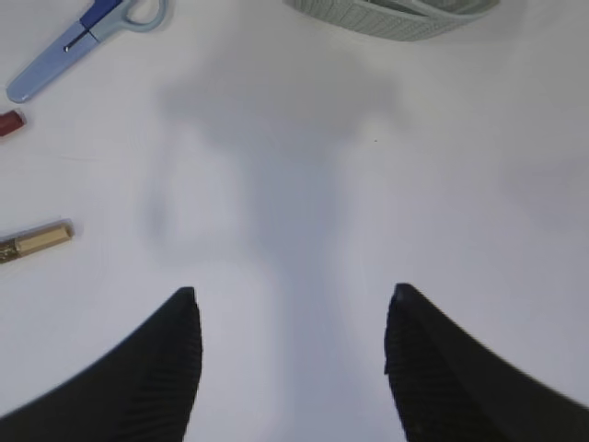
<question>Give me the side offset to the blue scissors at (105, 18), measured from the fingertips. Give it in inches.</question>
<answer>5 left</answer>
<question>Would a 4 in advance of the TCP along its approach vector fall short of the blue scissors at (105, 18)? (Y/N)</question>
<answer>Y.</answer>
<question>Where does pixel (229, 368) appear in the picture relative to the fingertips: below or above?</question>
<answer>Below.</answer>
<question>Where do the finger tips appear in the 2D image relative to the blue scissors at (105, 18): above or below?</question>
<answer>Below.</answer>
